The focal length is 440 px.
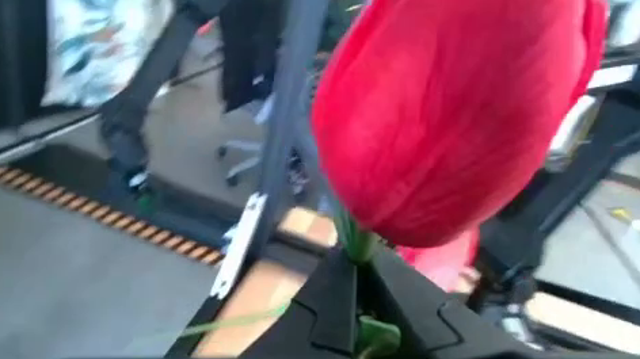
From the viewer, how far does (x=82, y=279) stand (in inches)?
68.58

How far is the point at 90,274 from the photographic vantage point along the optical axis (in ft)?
5.829

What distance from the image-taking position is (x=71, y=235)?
1.964 meters

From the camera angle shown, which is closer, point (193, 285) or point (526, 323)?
point (526, 323)

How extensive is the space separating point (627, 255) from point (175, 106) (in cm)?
343.9

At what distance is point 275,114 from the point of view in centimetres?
60.0

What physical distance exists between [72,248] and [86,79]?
1452mm

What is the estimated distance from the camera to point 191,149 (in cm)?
286.6

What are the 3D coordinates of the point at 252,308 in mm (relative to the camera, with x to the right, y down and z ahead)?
(-93, 178, 599)

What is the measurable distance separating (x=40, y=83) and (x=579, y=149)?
3.000 metres

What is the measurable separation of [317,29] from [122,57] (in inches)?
113.08

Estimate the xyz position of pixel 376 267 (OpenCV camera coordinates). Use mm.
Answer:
(12, 18, 91)

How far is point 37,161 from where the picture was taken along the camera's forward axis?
7.866 feet

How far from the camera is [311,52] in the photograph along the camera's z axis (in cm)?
56.1

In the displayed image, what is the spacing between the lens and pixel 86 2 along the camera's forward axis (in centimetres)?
262.7

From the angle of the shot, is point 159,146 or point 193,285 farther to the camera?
point 159,146
